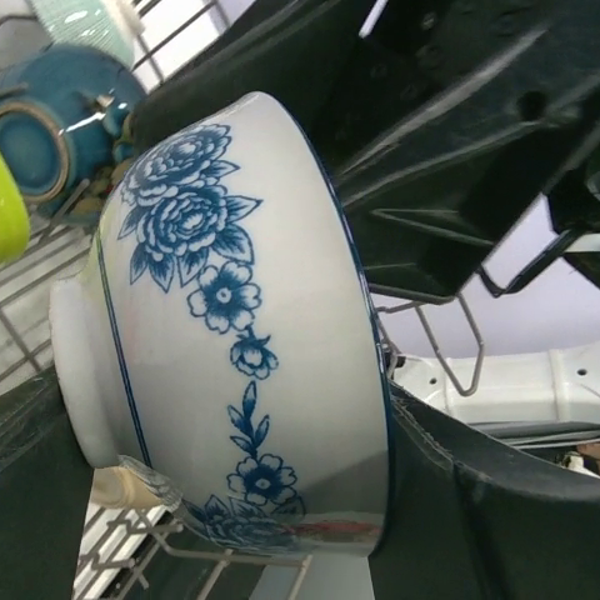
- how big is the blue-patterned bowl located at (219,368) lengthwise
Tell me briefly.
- Around 0.089 m long.
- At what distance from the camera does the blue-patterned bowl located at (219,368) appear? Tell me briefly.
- The camera is 0.092 m from the blue-patterned bowl located at (219,368).
